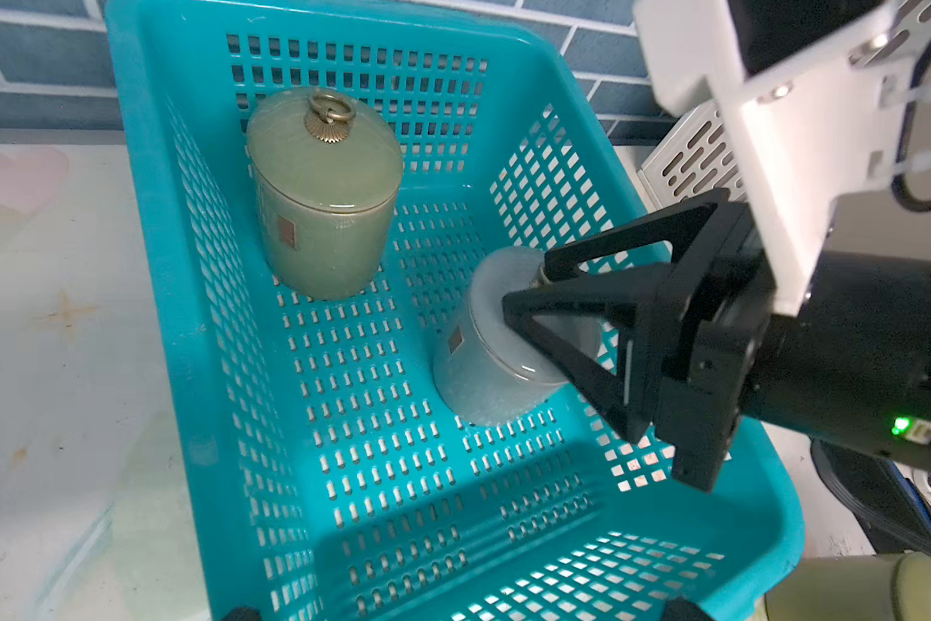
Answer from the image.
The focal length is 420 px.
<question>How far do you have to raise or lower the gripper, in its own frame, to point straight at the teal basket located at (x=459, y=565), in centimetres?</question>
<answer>Down: 12 centimetres</answer>
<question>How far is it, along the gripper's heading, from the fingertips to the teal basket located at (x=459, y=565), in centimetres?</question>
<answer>Roughly 11 centimetres</answer>
